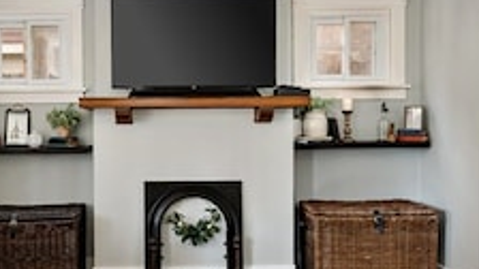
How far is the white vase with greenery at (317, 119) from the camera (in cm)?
549.4
